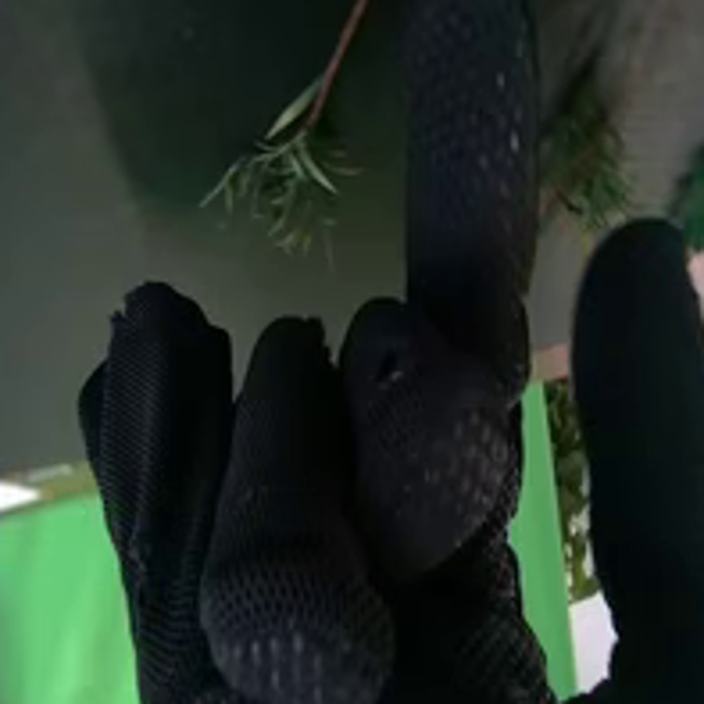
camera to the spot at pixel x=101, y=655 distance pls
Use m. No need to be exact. 1.08 m or so.
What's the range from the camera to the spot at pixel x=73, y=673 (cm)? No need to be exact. Maybe 106 cm.
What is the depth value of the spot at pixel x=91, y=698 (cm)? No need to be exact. Its depth is about 106 cm.
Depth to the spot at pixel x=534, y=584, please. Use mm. I'd say 1345 mm.
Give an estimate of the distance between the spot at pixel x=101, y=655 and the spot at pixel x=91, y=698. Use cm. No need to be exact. About 6 cm apart.
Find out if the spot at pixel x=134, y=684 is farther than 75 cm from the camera yep
